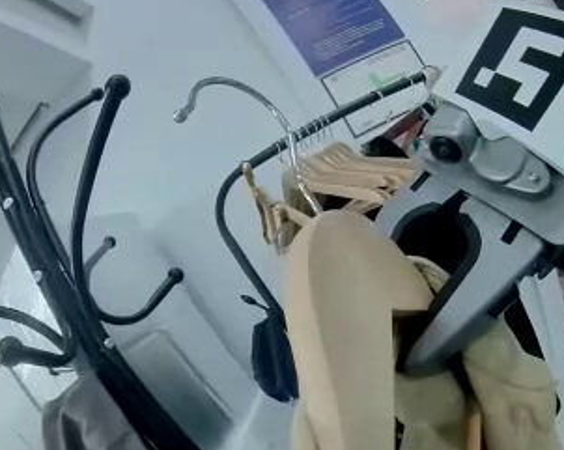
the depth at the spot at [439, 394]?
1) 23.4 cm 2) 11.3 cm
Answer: 2) 11.3 cm
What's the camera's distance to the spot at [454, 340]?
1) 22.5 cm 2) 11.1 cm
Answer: 2) 11.1 cm
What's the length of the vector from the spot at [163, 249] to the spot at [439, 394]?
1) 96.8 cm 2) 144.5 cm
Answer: 1) 96.8 cm
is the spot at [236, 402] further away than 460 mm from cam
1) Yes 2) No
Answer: 1) Yes
